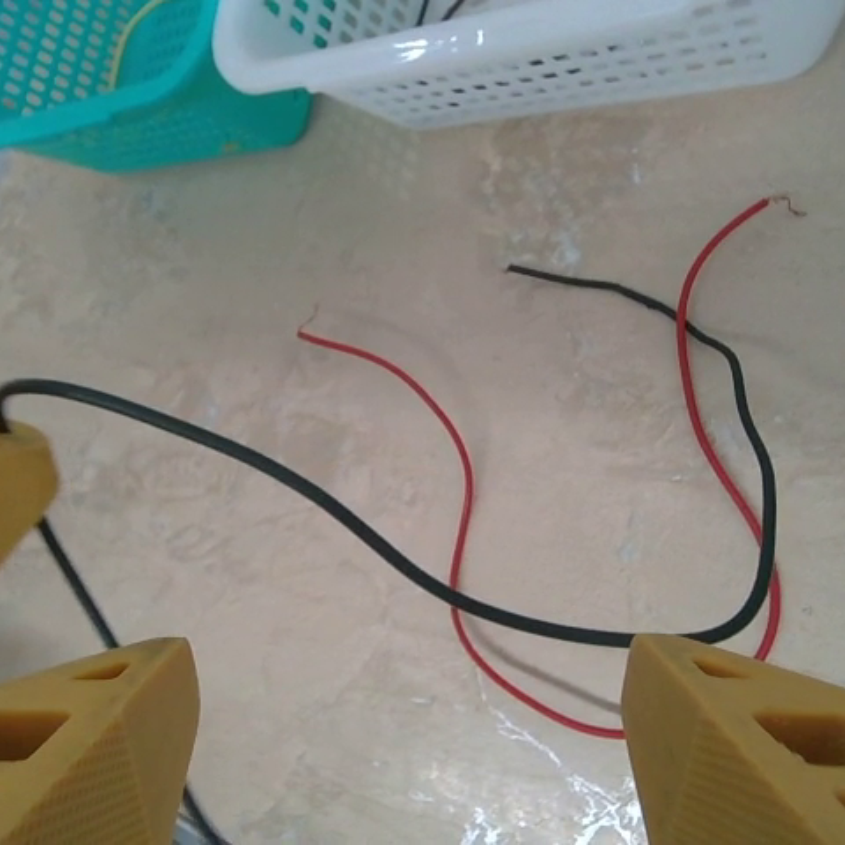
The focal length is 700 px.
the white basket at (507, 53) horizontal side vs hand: right
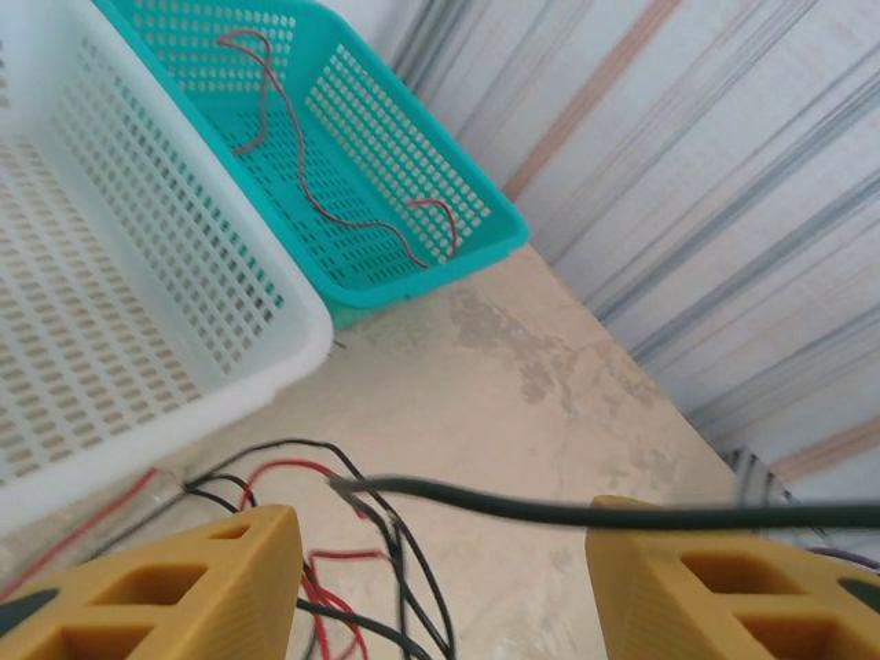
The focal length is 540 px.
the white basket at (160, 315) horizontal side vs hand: left
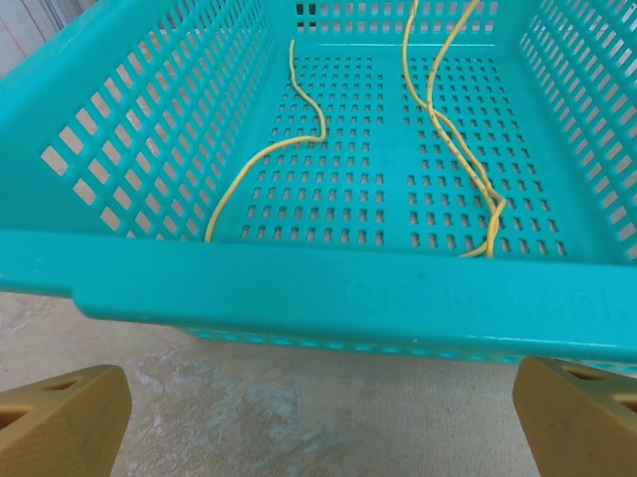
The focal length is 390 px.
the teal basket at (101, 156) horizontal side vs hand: left
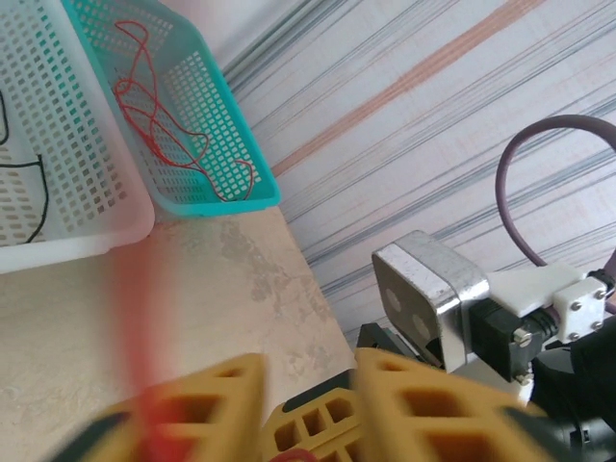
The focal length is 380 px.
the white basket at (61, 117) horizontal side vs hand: left
